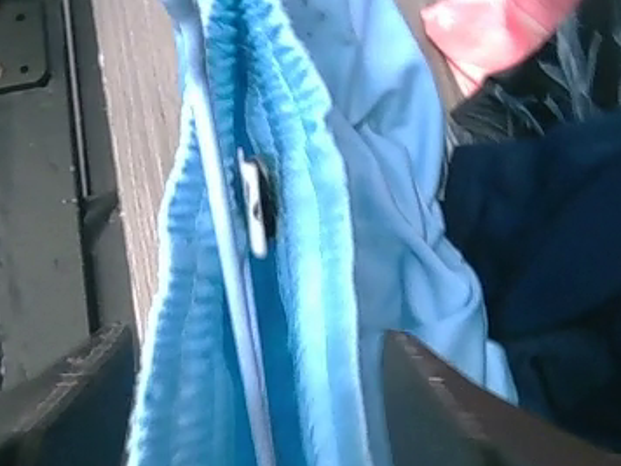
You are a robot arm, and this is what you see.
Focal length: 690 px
Prompt: What is the distance between pixel [494, 414] and pixel [550, 27], measured point to point in cm?
Response: About 35.5 cm.

Prompt: What depth would a depth sensor at the camera report for pixel [524, 199] in cm?
Response: About 37.4 cm.

Prompt: Pixel [428, 184] is how far from the camera in cm?
Response: About 41.7 cm.

